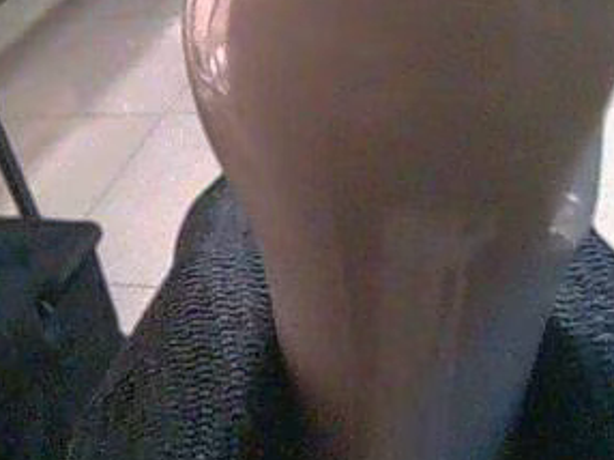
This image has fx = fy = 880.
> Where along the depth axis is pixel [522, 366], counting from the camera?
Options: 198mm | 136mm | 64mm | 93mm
64mm
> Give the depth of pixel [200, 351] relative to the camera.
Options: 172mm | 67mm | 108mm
67mm
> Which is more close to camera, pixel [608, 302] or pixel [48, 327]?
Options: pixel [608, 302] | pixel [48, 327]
pixel [608, 302]
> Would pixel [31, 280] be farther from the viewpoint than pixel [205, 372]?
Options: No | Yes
Yes
